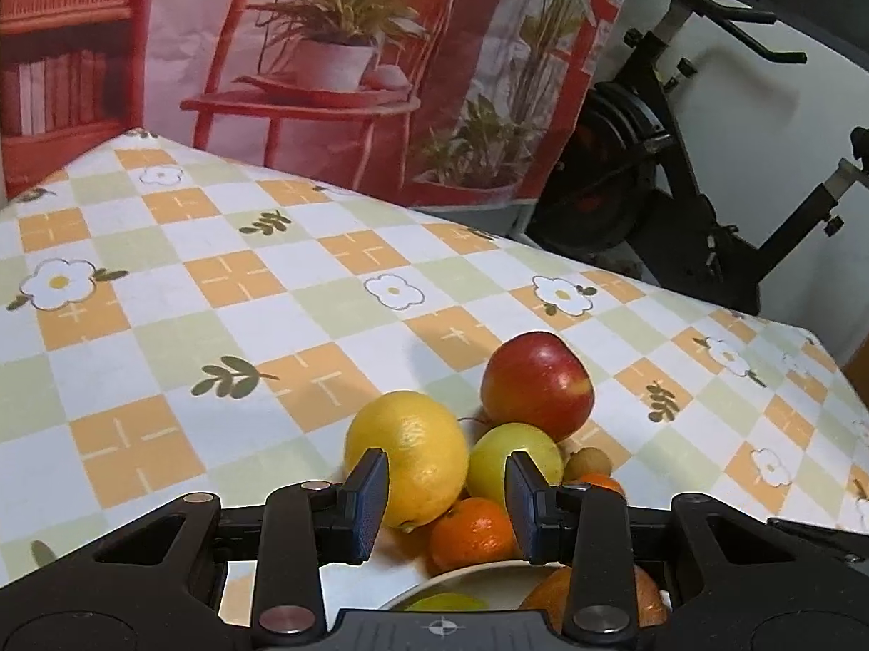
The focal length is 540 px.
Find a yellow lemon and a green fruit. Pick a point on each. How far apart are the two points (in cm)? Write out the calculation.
Yellow lemon: pixel (420, 438), depth ≈ 21.8 cm
Green fruit: pixel (448, 599), depth ≈ 18.5 cm
Gap in the image plane ≈ 5.8 cm
Depth gap = 21.8 - 18.5 = 3.3 cm
Straight-line distance = sqrt(gap in the image plane^2 + depth gap^2) = sqrt(5.8^2 + 3.3^2) = 6.7 cm
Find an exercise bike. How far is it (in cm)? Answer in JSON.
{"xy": [603, 197], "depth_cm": 134.9}
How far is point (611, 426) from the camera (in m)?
0.336
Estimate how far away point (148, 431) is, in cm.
23.0
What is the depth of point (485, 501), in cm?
22.3
